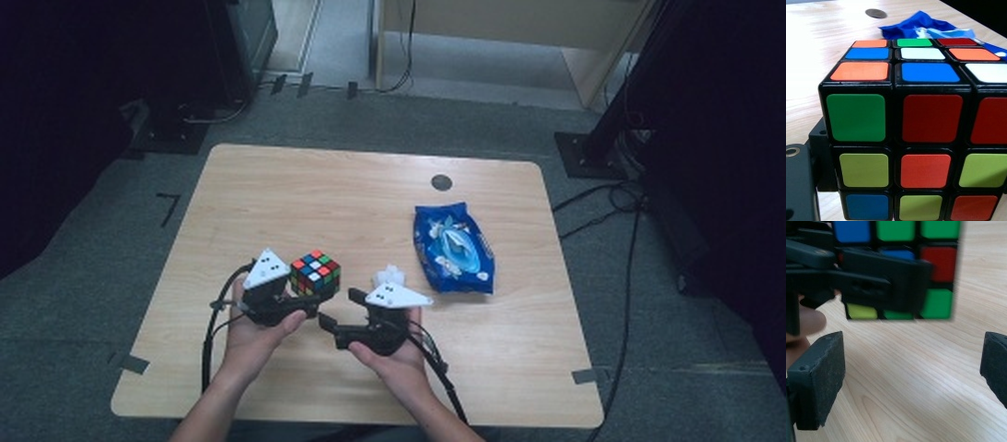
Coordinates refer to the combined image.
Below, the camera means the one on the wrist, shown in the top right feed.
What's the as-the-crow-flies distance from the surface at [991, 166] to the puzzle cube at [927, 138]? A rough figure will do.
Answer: The vector from the surface at [991, 166] to the puzzle cube at [927, 138] has a length of 1 inch.
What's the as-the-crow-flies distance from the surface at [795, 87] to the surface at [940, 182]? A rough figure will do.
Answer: The vector from the surface at [795, 87] to the surface at [940, 182] has a length of 9 inches.
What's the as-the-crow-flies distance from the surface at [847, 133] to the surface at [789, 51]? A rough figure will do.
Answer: The vector from the surface at [847, 133] to the surface at [789, 51] has a length of 11 inches.
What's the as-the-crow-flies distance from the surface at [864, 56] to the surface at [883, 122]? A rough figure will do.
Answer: The vector from the surface at [864, 56] to the surface at [883, 122] has a length of 1 inch.
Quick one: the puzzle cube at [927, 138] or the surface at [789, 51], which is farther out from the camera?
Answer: Comparing how far the surface at [789, 51] and the puzzle cube at [927, 138] are from the camera, the farther is the surface at [789, 51].
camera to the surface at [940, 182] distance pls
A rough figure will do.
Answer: In this image, the depth of the surface at [940, 182] is roughly 3 inches.
